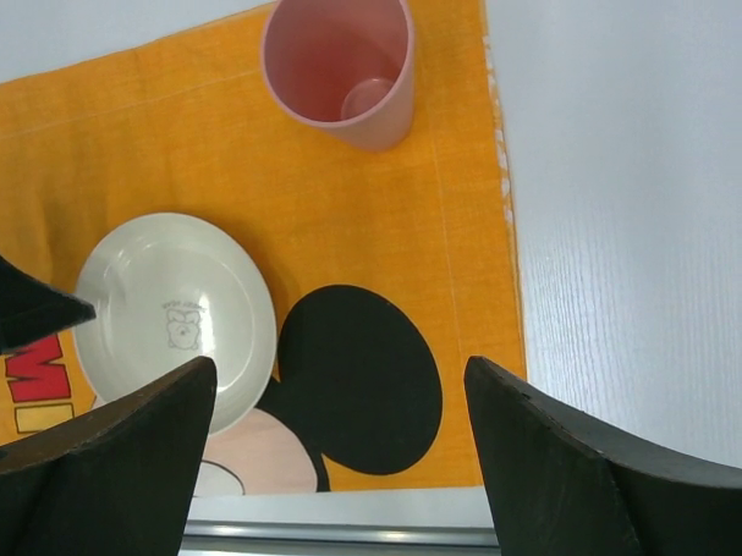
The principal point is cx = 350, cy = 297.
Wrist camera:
<question>Find x, y, z, in inches, such that the pink cup is at the fingertip point plus (x, y, z) along the camera axes x right, y down, z forward.</question>
<answer>(-0.3, -7.5, 7.3)</answer>
